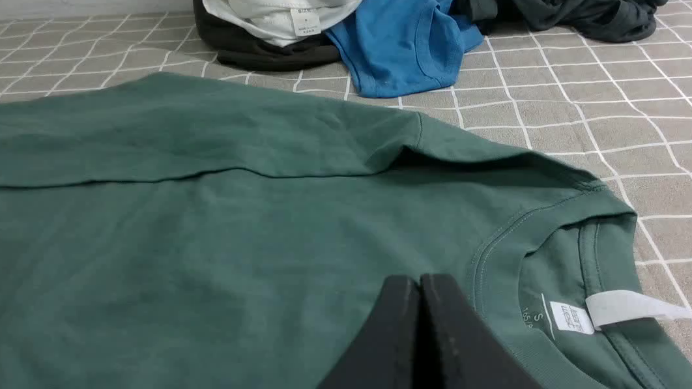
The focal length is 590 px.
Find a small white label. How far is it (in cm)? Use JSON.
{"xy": [571, 318], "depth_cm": 30.4}
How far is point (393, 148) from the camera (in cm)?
41.4
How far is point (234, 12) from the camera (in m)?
0.571
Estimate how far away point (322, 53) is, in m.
0.562
